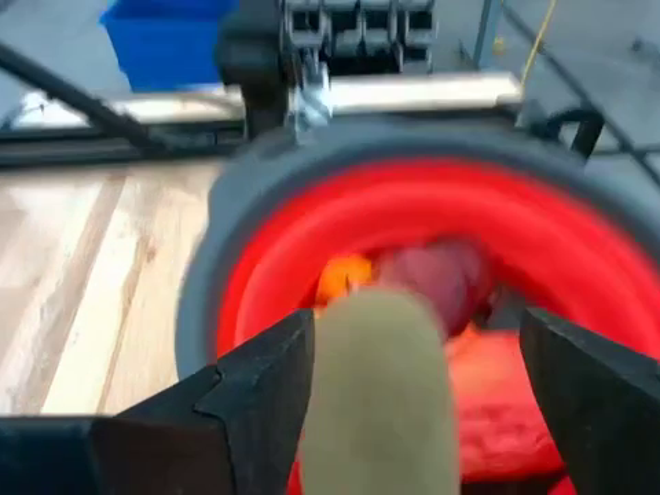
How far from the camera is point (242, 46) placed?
0.49 metres

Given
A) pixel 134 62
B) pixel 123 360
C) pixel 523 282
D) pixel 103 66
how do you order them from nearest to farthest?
pixel 523 282 < pixel 123 360 < pixel 134 62 < pixel 103 66

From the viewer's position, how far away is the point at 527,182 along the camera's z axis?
21.9 cm

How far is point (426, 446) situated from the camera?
4.27 inches

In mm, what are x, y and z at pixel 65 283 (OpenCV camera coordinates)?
(-255, 35, 455)

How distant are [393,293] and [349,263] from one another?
89 millimetres

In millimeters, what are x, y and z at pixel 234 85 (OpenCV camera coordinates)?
(-105, -180, 509)

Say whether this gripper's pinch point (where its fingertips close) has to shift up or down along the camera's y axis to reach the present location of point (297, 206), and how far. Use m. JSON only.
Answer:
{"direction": "up", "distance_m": 0.038}

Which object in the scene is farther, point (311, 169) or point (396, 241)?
point (396, 241)

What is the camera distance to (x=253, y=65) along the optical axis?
0.49 metres

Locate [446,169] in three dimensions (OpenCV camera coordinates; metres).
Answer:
(0.062, -0.041, 0.231)

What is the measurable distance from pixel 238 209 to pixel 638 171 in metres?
2.29

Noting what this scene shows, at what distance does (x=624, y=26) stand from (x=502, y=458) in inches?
155.25

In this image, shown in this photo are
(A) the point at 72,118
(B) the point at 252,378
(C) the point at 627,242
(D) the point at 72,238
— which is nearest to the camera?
(B) the point at 252,378

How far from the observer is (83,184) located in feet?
1.83

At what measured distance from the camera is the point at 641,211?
0.18 meters

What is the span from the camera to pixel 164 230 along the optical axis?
500mm

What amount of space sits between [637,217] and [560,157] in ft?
0.15

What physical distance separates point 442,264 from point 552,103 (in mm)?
2565

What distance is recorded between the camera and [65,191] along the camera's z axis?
0.55m

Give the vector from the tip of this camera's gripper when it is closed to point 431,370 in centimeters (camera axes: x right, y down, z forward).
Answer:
(0.7, 1.5, 1.5)

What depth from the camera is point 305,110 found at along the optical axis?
56.1cm

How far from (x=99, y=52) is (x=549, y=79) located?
2611mm

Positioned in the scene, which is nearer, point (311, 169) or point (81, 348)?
point (311, 169)

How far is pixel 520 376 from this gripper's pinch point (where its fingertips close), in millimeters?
74

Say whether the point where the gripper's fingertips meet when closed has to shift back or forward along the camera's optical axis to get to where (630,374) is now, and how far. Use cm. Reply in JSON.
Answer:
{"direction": "back", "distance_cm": 4.4}

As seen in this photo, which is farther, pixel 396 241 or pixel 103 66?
pixel 103 66
